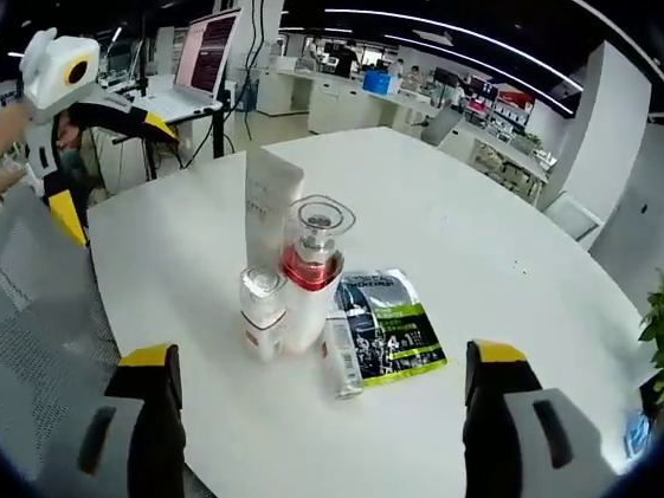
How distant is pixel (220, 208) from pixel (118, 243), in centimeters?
It comes to 19 centimeters.
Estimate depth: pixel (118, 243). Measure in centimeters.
That's 28 centimeters.
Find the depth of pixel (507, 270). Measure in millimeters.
It's 418 millimeters away.
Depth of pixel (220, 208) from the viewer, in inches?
15 inches, roughly.
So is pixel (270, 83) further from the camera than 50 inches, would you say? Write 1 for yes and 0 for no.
1
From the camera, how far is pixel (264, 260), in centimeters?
20 centimeters, roughly.
